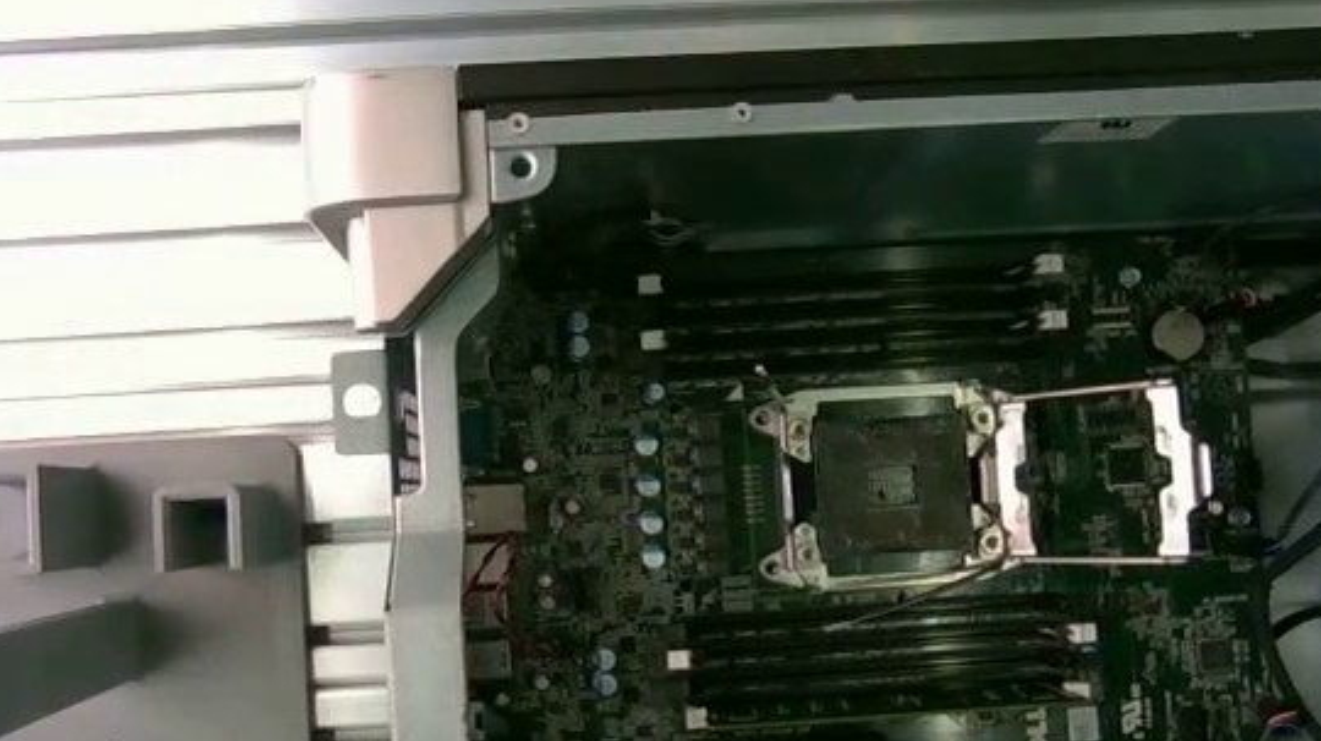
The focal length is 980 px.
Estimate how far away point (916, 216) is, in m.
0.333
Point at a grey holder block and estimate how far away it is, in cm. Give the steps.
Pixel: (67, 497)
Opposite edges: (31, 468), (31, 573)
Span in pixels = 573 − 468 = 105 px
Physical span ≈ 3.6 cm
Distance = focal length × physical span / span in pixels = 980 × 3.6 / 105 = 33.6 cm
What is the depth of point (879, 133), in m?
0.221
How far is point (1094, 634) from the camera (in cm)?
34.7
